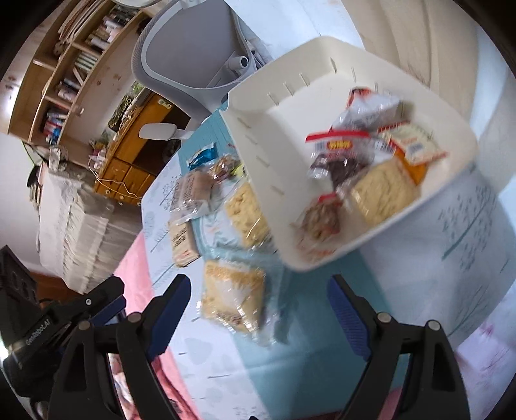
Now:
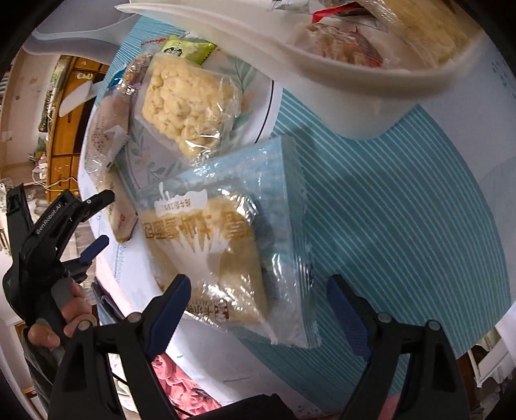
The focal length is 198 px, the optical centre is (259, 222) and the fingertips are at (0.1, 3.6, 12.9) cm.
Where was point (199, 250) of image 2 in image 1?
[236, 289]
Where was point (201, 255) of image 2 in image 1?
[236, 292]
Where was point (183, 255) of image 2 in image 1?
[227, 289]
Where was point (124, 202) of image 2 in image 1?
[191, 244]
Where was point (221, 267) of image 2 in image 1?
[244, 300]
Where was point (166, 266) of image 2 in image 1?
[212, 291]
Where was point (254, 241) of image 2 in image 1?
[263, 293]
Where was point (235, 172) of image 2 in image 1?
[265, 261]
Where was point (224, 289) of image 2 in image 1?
[242, 310]
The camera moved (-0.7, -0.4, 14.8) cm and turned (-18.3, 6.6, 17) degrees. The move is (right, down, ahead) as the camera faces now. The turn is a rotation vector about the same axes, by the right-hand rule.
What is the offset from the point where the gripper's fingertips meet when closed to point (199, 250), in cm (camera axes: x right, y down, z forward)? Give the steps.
Match in image 1: (236, 289)
Lens distortion: too large to triangulate
Depth by eye ≈ 12.5 cm
Right of the camera = (x − centre x) × depth / focal length = (199 − 259) × 12.5 / 198 = -3.8 cm
Down from the camera = (y − centre y) × depth / focal length = (250 − 222) × 12.5 / 198 = 1.8 cm
From the fingertips = (right, down, depth) − fingertips = (-3.8, 1.8, 12.5) − (0.1, 3.6, 12.9) = (-3.9, -1.8, -0.4) cm
Between the fingers? no
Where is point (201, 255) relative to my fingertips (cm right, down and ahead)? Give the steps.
Match in image 1: (236, 292)
Lens distortion: too large to triangulate
Depth by eye ≈ 12.5 cm
Right of the camera = (x − centre x) × depth / focal length = (201 − 259) × 12.5 / 198 = -3.7 cm
Down from the camera = (y − centre y) × depth / focal length = (255 − 222) × 12.5 / 198 = 2.1 cm
From the fingertips = (right, down, depth) − fingertips = (-3.7, 2.1, 12.5) − (0.1, 3.6, 12.9) = (-3.8, -1.5, -0.4) cm
Between the fingers? maybe
